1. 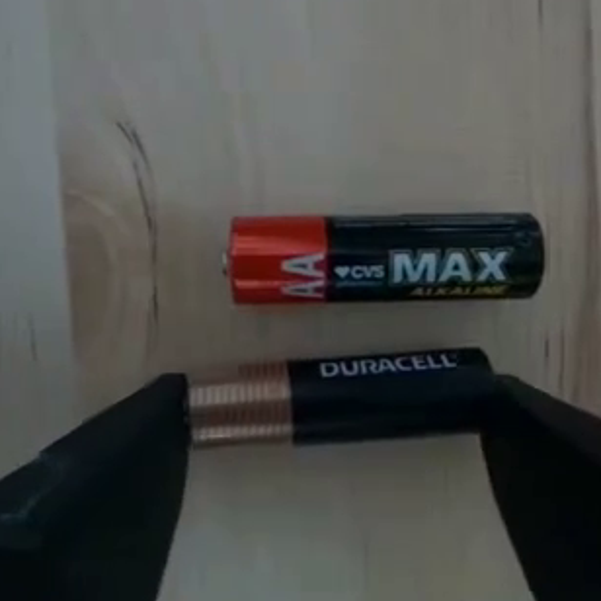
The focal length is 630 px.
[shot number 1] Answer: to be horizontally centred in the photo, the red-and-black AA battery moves left.
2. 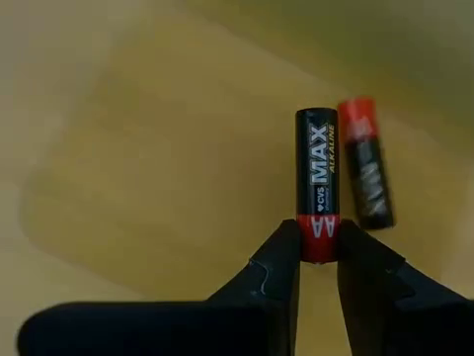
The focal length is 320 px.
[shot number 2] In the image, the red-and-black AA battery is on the right.
